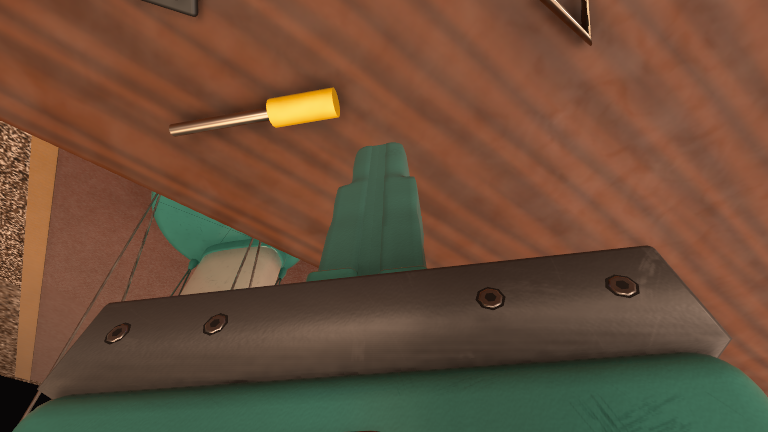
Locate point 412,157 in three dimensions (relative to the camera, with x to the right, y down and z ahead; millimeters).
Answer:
(29, -60, 360)

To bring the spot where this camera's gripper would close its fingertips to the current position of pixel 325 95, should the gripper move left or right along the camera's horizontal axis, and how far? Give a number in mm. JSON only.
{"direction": "left", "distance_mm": 50}

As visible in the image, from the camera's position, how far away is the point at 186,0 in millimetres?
272

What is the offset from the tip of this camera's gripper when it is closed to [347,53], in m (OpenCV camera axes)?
(-0.031, -0.118, 0.150)

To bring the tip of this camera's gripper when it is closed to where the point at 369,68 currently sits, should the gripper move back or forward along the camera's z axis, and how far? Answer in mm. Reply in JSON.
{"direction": "forward", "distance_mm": 157}

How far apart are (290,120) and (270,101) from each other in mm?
24

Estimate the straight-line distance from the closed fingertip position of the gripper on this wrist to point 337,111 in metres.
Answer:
0.18

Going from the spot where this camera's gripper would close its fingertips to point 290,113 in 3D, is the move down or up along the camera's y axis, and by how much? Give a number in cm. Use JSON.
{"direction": "up", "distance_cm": 6.8}

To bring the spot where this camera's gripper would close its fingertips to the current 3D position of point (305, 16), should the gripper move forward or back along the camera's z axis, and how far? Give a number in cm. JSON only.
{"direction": "forward", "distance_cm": 13.3}

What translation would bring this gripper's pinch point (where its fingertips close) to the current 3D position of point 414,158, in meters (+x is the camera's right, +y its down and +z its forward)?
(0.032, -0.037, 0.209)

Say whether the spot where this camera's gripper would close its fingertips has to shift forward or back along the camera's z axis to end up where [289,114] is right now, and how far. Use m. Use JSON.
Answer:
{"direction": "forward", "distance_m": 0.157}

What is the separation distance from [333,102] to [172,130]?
0.515 ft

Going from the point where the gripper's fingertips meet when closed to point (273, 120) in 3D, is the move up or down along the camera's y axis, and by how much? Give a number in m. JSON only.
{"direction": "up", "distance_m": 0.063}

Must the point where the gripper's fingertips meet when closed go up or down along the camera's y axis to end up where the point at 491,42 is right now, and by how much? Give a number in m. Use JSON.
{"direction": "up", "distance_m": 0.123}

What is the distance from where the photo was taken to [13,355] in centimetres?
207.0

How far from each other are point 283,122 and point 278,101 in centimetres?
1.8

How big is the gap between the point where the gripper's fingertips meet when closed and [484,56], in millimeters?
207

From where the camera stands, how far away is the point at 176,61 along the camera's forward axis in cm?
30.7

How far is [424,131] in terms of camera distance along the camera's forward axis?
342 mm

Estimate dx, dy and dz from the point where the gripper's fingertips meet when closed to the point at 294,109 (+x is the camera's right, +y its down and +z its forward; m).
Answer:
(-0.078, -0.071, 0.155)
